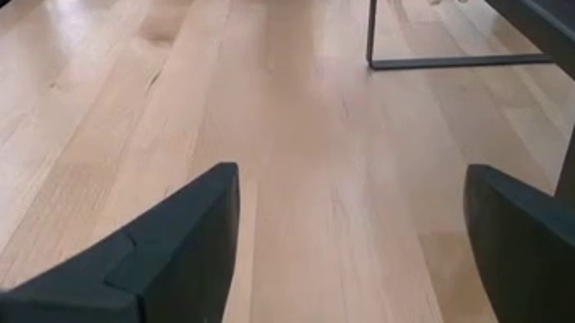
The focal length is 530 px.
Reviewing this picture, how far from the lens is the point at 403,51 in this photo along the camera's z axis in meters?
0.531

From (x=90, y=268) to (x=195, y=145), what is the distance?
0.339 meters

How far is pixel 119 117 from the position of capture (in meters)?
0.436

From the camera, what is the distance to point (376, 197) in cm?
34.7

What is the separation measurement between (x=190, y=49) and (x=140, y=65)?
2.23 inches

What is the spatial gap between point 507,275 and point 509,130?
0.348 metres

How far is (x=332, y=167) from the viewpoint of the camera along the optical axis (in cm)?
37.4

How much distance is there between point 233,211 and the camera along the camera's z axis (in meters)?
0.100

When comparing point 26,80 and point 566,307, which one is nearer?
point 566,307

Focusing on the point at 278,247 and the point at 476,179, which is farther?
the point at 278,247

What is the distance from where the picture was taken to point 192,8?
649 millimetres

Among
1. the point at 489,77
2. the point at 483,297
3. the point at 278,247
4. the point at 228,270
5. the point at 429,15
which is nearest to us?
the point at 228,270

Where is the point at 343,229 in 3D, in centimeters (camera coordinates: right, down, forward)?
(3.4, 4.1, 32.5)

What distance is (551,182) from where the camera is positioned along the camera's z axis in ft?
1.171

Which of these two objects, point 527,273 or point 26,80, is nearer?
point 527,273

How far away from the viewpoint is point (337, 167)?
0.374 metres

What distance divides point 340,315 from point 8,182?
247mm

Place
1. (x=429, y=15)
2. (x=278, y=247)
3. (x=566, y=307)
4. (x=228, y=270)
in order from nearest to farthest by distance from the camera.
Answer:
(x=566, y=307)
(x=228, y=270)
(x=278, y=247)
(x=429, y=15)

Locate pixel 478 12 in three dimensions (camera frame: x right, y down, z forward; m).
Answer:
(0.231, -0.181, 0.616)

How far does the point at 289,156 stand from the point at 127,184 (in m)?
0.115

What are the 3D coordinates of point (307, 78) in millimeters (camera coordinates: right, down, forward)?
(19, -78, 485)

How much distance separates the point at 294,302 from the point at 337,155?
5.23 inches

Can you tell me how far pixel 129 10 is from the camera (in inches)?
25.55
